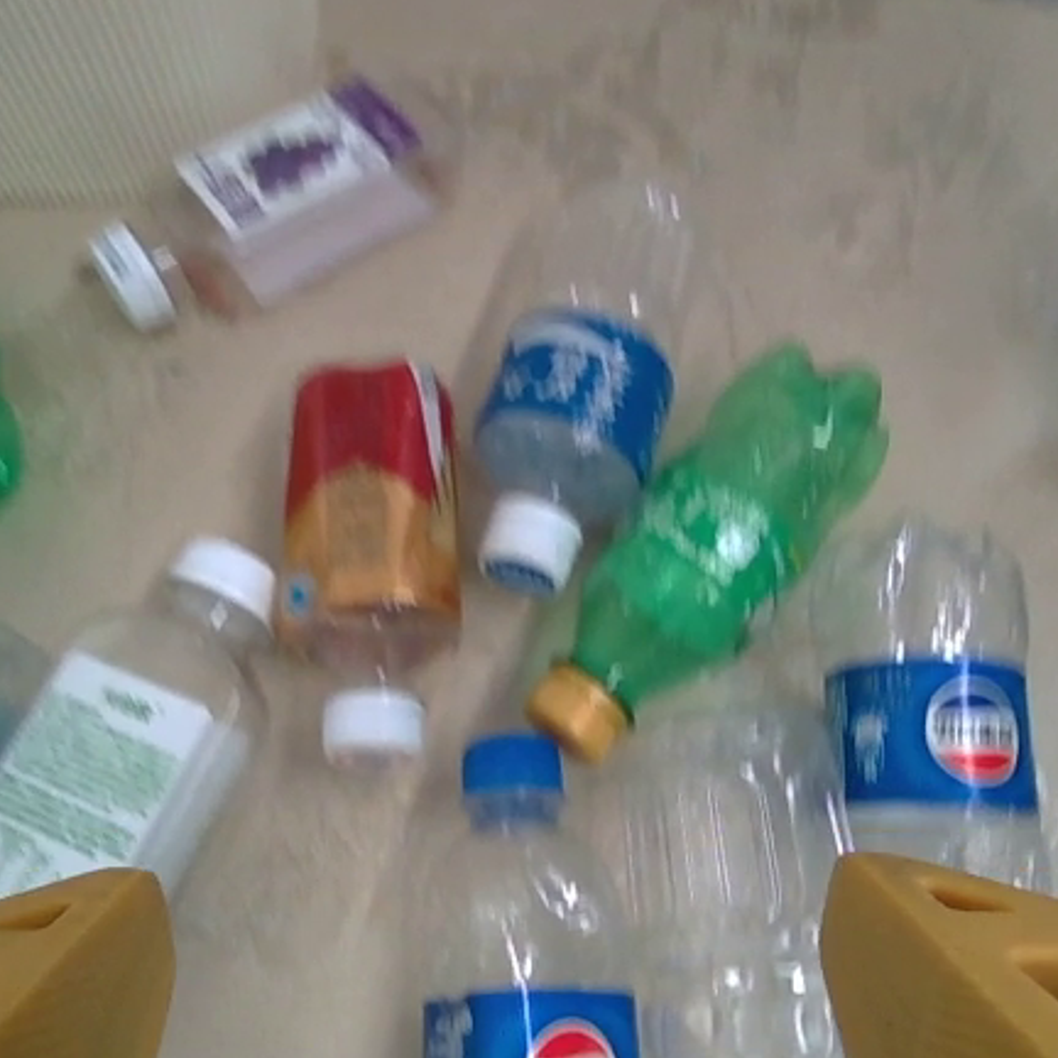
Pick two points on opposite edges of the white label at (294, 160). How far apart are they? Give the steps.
True span ≈ 7.4 cm
Endpoints: (204, 204), (360, 128)
Apparent span = √((360 − 204)² + (204 − 128)²) = 174 px
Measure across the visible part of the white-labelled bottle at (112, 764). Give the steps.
True span ≈ 6.3 cm
Endpoints: (29, 711), (206, 825)
Apparent span = √((206 − 29)² + (825 − 711)²) = 211 px
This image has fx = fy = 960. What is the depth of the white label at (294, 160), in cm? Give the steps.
Depth = focal length × true span / apparent span = 960 × 7.4 / 174 = 40.8 cm
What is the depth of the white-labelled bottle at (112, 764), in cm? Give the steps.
Depth = focal length × true span / apparent span = 960 × 6.3 / 211 = 28.7 cm
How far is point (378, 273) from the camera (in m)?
0.420
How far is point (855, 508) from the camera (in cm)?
35.8
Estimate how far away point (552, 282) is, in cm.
34.2
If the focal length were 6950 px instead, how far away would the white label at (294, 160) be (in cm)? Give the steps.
Depth = focal length × true span / apparent span = 6950 × 7.4 / 174 = 295.6 cm
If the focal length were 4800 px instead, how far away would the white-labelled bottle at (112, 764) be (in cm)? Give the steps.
Depth = focal length × true span / apparent span = 4800 × 6.3 / 211 = 143.3 cm
